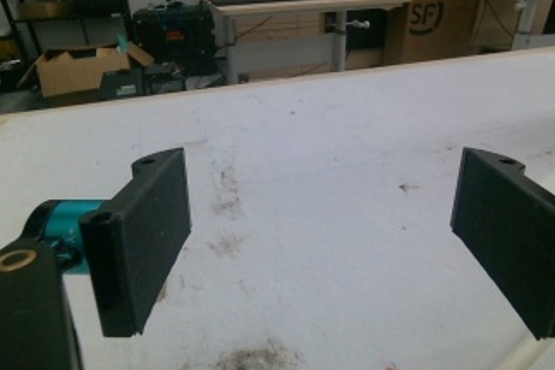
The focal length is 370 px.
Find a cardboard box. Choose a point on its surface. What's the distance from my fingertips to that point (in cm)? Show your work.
Where the fingertips would meet: pixel (320, 191), depth ≈ 11.4 cm
Cardboard box: pixel (432, 26), depth ≈ 253.3 cm
Forward = object depth − fingertip depth = 253.3 − 11.4 = 241.9 cm
Right of the fingertips ≈ 96.6 cm
Down from the fingertips ≈ -96.3 cm
Distance = √(forward² + right² + down²) = √(241.9² + 96.6² + (-96.3)²) = 277.7 cm
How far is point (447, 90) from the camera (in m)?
0.424
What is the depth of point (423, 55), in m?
2.620
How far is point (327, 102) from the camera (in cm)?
40.1
